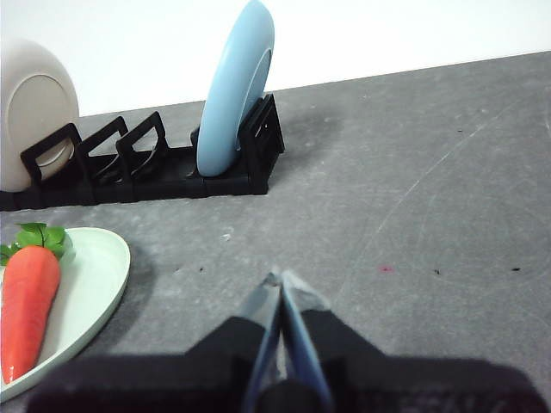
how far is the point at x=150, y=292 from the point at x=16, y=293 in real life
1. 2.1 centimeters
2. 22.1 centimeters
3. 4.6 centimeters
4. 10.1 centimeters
4
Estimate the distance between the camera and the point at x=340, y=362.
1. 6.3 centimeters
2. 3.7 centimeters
1
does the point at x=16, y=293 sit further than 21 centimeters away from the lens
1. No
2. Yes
2
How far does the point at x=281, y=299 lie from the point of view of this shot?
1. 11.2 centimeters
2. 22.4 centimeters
1
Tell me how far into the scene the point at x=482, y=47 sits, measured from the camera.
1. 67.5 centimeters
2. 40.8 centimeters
1
